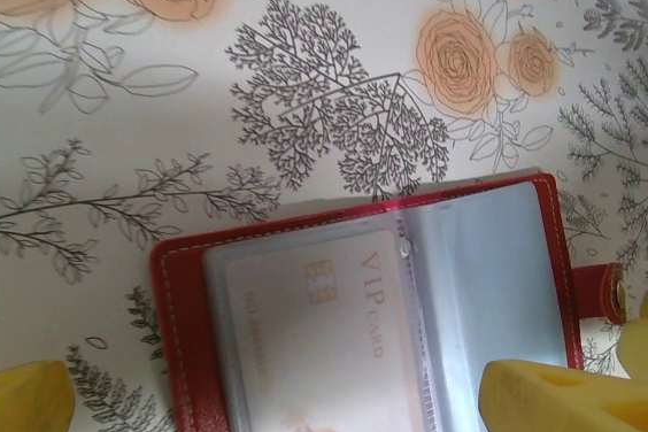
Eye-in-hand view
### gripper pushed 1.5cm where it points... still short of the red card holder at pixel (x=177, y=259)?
yes

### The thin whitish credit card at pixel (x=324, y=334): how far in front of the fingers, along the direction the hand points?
approximately 3.0cm

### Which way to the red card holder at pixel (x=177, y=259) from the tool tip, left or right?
left

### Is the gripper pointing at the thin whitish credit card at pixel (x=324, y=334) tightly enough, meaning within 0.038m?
yes

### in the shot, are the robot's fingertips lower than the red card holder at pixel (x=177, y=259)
yes

